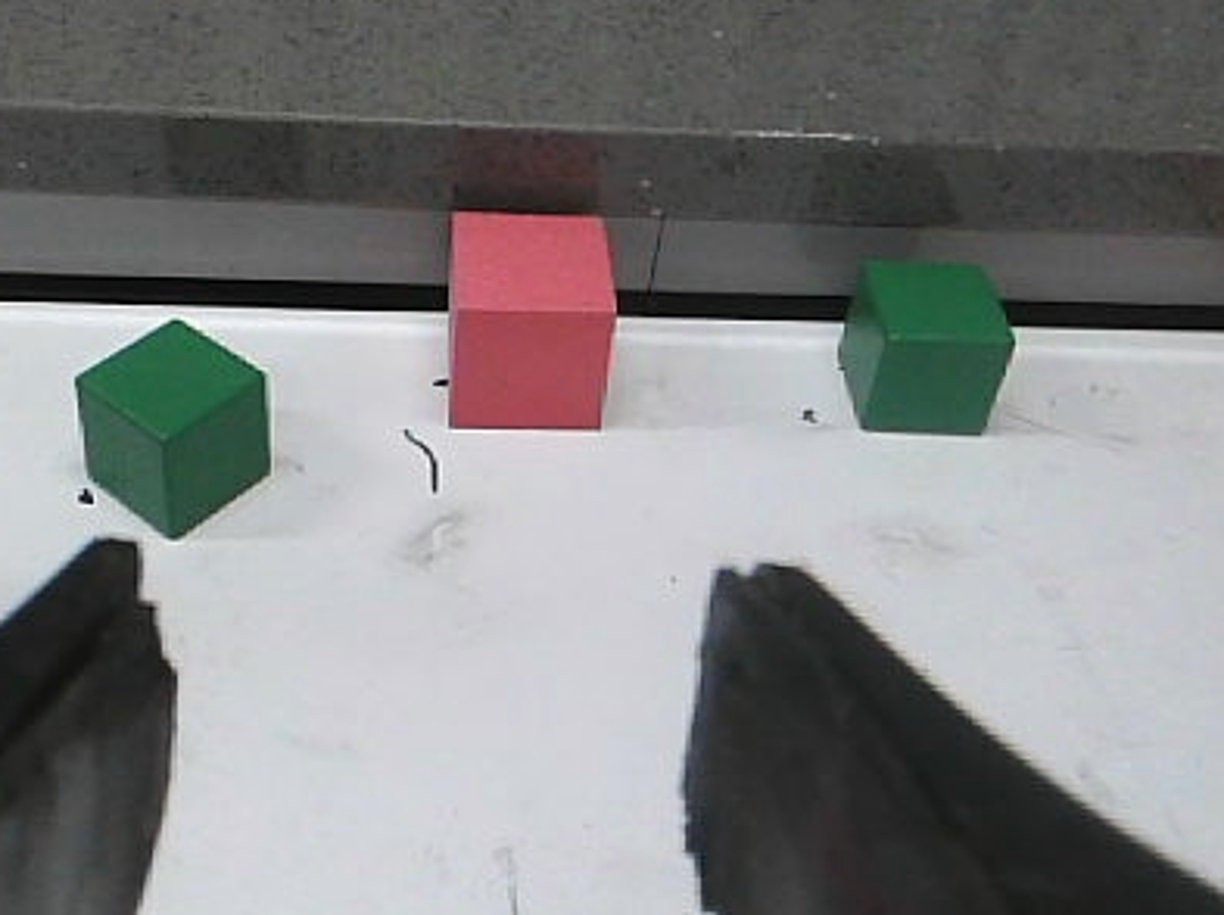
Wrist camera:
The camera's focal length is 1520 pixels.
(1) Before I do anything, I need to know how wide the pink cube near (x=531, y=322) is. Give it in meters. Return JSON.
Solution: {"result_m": 0.060}
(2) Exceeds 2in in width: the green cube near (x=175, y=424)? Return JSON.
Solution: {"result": true}
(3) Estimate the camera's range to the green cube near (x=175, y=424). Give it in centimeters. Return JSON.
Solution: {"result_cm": 51.4}
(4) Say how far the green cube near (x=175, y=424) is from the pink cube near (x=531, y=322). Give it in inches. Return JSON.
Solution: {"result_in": 5.2}
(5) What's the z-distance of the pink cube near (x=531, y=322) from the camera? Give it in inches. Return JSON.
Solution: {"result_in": 21.8}
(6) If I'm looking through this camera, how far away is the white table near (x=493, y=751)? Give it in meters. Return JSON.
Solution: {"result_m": 0.477}
